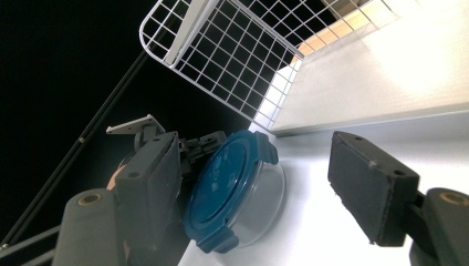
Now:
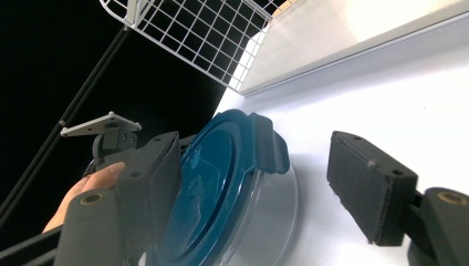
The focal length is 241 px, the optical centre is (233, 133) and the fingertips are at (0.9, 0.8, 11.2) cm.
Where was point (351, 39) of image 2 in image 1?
[406, 101]
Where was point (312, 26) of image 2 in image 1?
[355, 75]
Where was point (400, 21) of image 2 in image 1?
out of view
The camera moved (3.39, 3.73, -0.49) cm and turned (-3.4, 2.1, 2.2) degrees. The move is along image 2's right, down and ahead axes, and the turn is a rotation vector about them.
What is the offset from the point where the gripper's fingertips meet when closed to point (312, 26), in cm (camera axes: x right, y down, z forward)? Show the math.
In image 1: (355, 75)
Lens distortion: small
Without the rotation = (355, 75) rotated by (3.4, -2.1, -2.2) degrees = (343, 56)
Parallax in x = 343 - 312 = 31 px
Pixels from centre = 343 - 233 = 110 px
Depth = (focal length * move right - pixels from centre * move ahead) / parallax = (241 * 3.39 - 110 * (-0.49)) / 31 = (816.99 - (-53.9)) / 31 = 870.89 / 31 = 28.1 cm
Right of the camera ~ 9.3 cm
Down from the camera ~ -12.6 cm
From the fingertips = (right, down, depth) - fingertips = (9.3, -12.6, 28.1) - (0.9, 0.8, 11.2) = (8.4, -13.4, 16.9) cm
Would the fingertips close on that exact spot? no
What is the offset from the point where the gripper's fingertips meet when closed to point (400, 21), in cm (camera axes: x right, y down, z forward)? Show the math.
In image 1: out of view, so can't triangulate
Depth by eye ~ 16.6 cm
Right of the camera ~ 11.7 cm
Down from the camera ~ -7.8 cm
From the fingertips = (right, down, depth) - fingertips = (11.7, -7.8, 16.6) - (0.9, 0.8, 11.2) = (10.8, -8.6, 5.4) cm
Would the fingertips close on that exact spot? no
